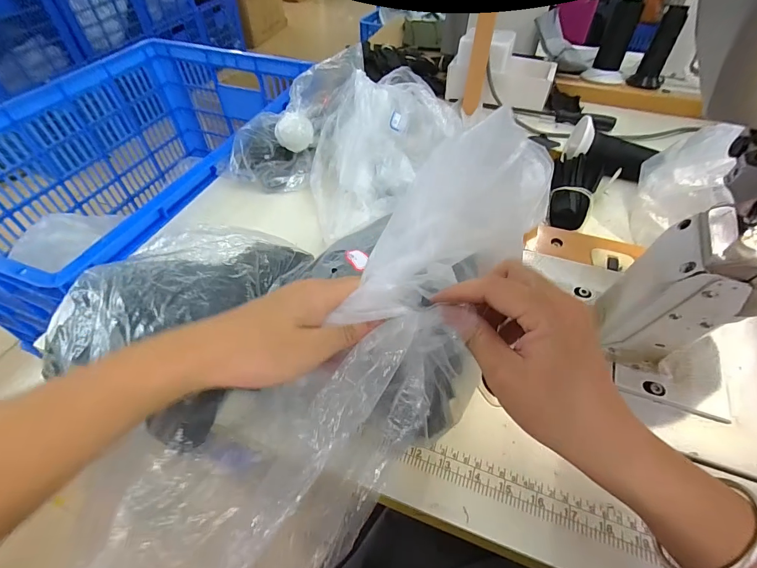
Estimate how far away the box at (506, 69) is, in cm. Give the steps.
Edges: (449, 63), (555, 76)
Physical span ≈ 19.1 cm
Span in the image = √((555 - 449)² + (76 - 63)²) = 107 px
Focal length ≈ 370 px
Distance from the camera = focal length · physical span / span in the image = 370 · 19.1 / 107 = 66.0 cm
